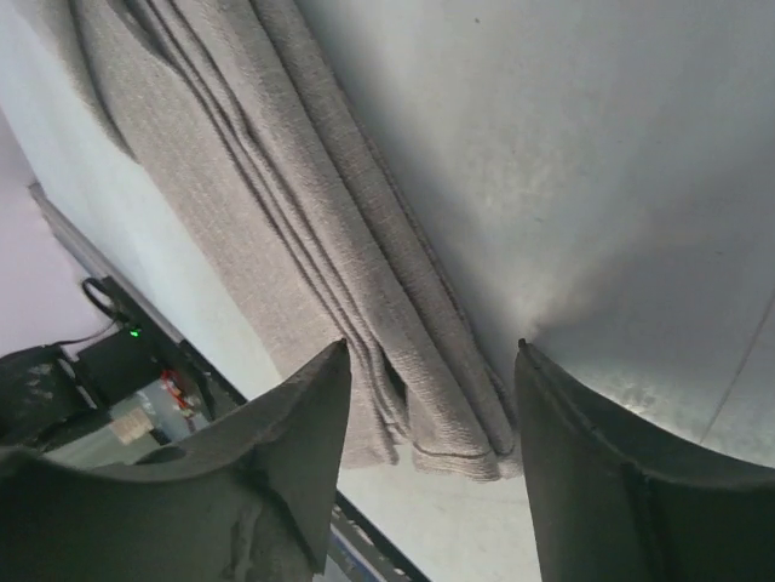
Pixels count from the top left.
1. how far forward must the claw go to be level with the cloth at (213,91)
0.082 meters
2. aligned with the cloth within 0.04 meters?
no
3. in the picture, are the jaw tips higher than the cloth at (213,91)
no
